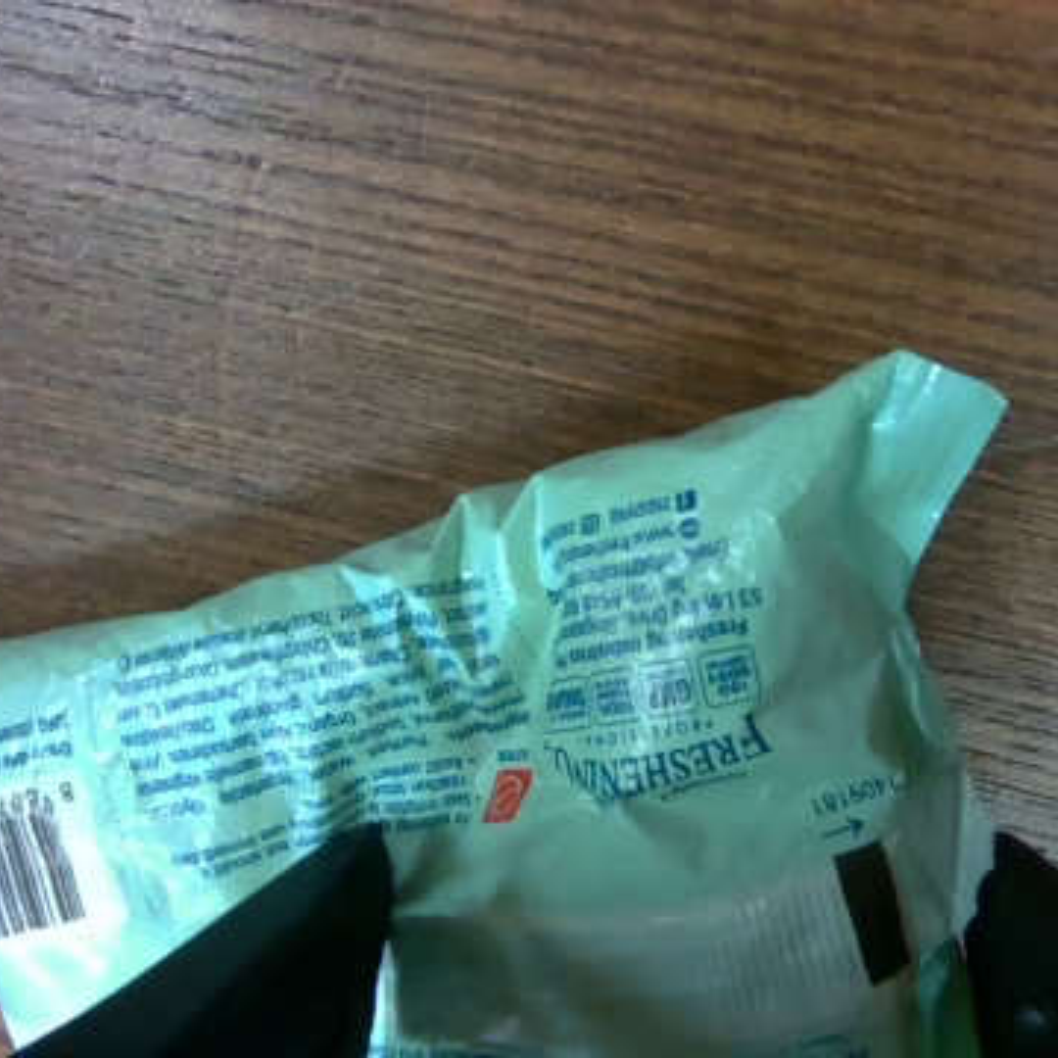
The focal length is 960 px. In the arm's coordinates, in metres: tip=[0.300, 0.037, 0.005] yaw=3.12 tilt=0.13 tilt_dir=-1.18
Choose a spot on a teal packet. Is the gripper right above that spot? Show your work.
Teal packet: at (598, 680)
Where the gripper would land: (673, 875)
Gap right in the image: about -0.007 m
Gap up in the image: about 0.024 m
Image right, in the arm's axes = (cos(yaw), sin(yaw)) = (cos(3.12), sin(3.12)) = (-1.000, 0.022)
Image up, in the arm's axes = (-sin(yaw), cos(yaw)) = (-0.022, -1.000)
Move = gap right * image right + gap up * image up = -0.007 * (-1.000, 0.022) + 0.024 * (-0.022, -1.000) = (0.006, -0.024) m
Goal = tip + move = (0.300, 0.037) + (0.006, -0.024) = (0.306, 0.013) m
Distance to move = sqrt(0.006^2 + (-0.024)^2) = 0.025 m
Lined up (within 0.02 m)? 0.025 >= 0.02, so no
